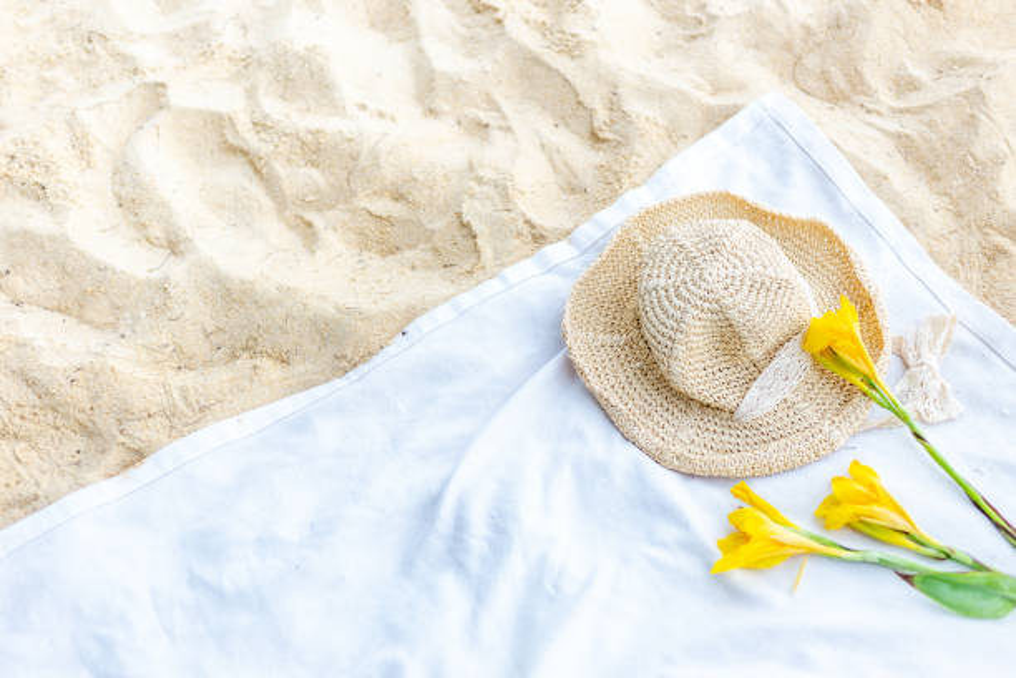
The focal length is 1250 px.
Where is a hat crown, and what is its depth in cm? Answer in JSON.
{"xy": [718, 306], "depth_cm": 135.3}
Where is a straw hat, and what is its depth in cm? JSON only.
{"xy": [719, 336], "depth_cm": 137.2}
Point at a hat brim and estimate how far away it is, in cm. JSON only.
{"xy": [684, 416], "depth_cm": 138.9}
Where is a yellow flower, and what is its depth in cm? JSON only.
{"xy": [762, 535], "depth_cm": 122.4}
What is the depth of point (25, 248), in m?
1.550
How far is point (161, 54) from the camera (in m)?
1.730
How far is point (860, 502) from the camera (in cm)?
127.6
